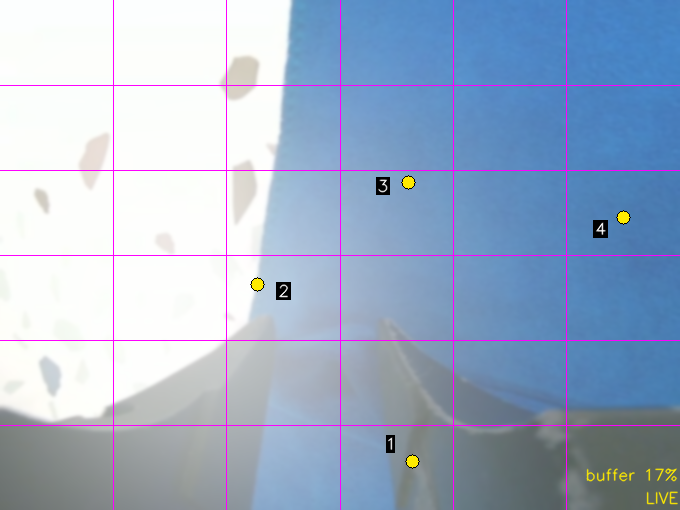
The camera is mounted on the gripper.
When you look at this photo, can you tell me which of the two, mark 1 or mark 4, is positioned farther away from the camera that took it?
Mark 4.
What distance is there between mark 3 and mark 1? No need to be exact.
0.10 m.
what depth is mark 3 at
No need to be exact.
0.16 m.
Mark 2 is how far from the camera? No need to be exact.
0.18 m.
